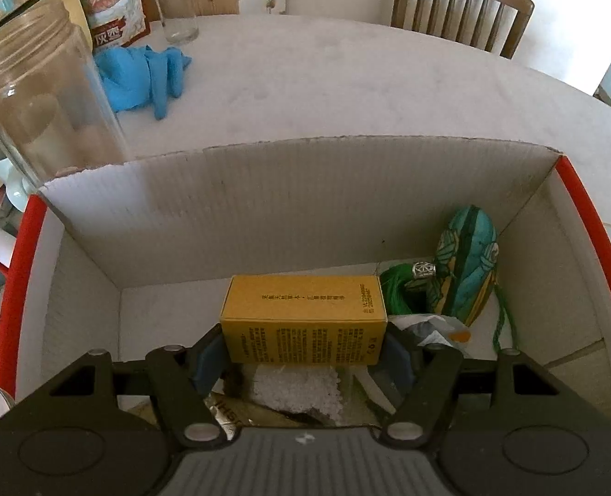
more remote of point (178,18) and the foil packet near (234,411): point (178,18)
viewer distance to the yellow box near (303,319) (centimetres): 13.0
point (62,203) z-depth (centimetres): 13.6
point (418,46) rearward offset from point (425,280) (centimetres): 21.1
